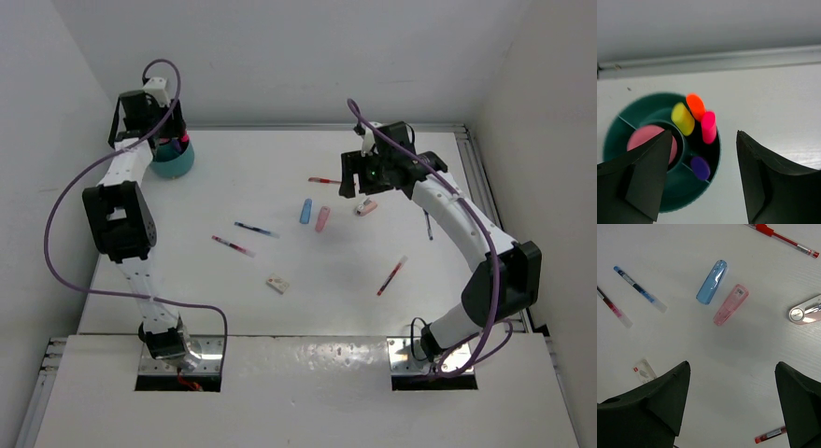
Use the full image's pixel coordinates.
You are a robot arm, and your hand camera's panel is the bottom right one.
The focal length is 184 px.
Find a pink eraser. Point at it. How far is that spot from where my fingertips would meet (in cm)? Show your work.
Where the fingertips would meet: at (732, 365), depth ≈ 14.9 cm
Pink eraser: at (731, 304), depth ≈ 33.0 cm
Forward = object depth - fingertip depth = 33.0 - 14.9 = 18.1 cm
Right of the fingertips ≈ -0.6 cm
Down from the fingertips ≈ -8.2 cm
Straight-line distance = √(forward² + right² + down²) = √(18.1² + (-0.6)² + (-8.2)²) = 19.9 cm
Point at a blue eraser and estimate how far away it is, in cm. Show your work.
Pixel: (711, 282)
Edge pixels: (701, 303), (723, 260)
Span in the image = √((723 - 701)² + (303 - 260)²) = 48 px
Physical span ≈ 8.5 cm
Distance from the camera = focal length × physical span / span in the image = 184 × 8.5 / 48 = 32.6 cm
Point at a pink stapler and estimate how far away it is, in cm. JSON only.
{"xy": [809, 310], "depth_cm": 29.2}
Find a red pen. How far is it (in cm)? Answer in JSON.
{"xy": [784, 239], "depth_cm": 30.1}
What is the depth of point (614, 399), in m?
0.076
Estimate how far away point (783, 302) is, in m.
0.321
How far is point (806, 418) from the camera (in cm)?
8.7
